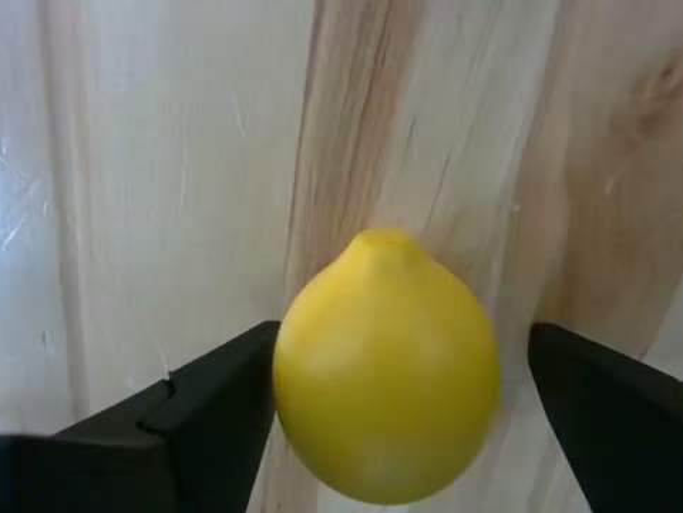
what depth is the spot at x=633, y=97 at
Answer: The spot at x=633, y=97 is at a depth of 0.087 metres.
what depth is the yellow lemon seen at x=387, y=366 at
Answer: The yellow lemon seen at x=387, y=366 is at a depth of 0.086 metres.
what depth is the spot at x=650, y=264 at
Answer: The spot at x=650, y=264 is at a depth of 0.099 metres.
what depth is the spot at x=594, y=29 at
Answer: The spot at x=594, y=29 is at a depth of 0.084 metres.
